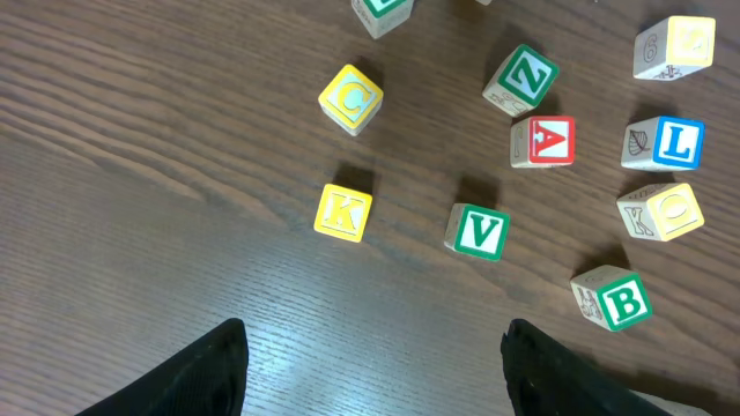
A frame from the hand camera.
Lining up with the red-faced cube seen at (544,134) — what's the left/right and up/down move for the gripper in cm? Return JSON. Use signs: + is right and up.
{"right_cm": 10.6, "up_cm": 1.2}
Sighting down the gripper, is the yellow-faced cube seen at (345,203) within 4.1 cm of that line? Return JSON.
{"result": true}
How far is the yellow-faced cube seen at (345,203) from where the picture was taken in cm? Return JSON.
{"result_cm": 22.8}
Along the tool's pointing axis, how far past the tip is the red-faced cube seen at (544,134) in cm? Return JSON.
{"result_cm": 15.7}
